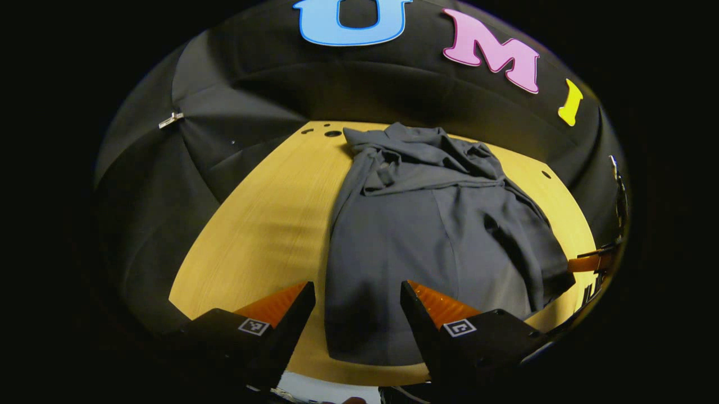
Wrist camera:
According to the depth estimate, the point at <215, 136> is 45.5cm from the camera.
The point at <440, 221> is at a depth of 26.8cm.
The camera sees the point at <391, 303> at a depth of 17.6cm.
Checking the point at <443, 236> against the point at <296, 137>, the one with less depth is the point at <443, 236>.
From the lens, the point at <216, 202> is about 52.6cm away.
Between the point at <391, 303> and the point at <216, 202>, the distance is 69.2cm.
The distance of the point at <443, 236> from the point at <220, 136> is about 76.8cm.
